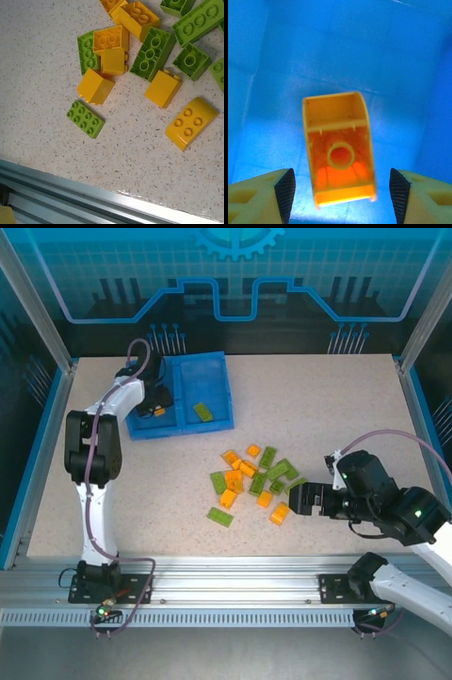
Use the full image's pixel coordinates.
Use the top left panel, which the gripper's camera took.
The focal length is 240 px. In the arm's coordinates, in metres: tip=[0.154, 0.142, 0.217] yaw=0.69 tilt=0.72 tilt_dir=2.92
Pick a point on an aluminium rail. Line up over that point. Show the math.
Aluminium rail: at (115, 218)
Where the gripper would land: (217, 172)
Gap right in the image ≈ -0.143 m
Gap up in the image ≈ -0.071 m
Image right, in the arm's axes = (cos(yaw), sin(yaw)) = (cos(0.69), sin(0.69)) = (0.771, 0.637)
Image up, in the arm's axes = (-sin(yaw), cos(yaw)) = (-0.637, 0.771)
Move = gap right × image right + gap up × image up = -0.143 × (0.771, 0.637) + (-0.071) × (-0.637, 0.771) = (-0.065, -0.146) m
Goal = tip + move = (0.154, 0.142) + (-0.065, -0.146) = (0.089, -0.004) m
Length of the move = √((-0.065)² + (-0.146)²) = 0.160 m
Already lined up (within 0.02 m)? 0.160 ≥ 0.02, so no
